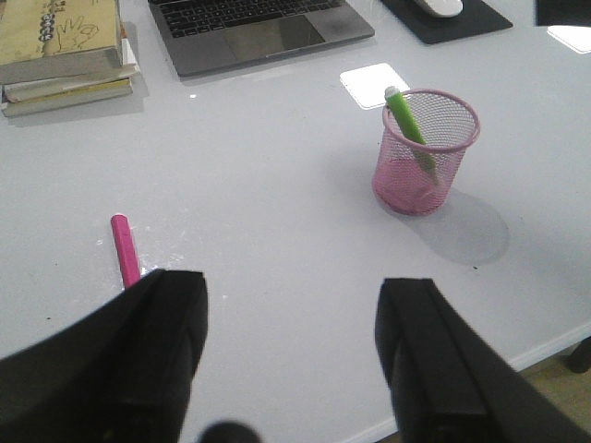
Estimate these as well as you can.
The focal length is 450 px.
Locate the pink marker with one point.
column 125, row 250

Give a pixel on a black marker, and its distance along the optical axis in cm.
I don't see a black marker.

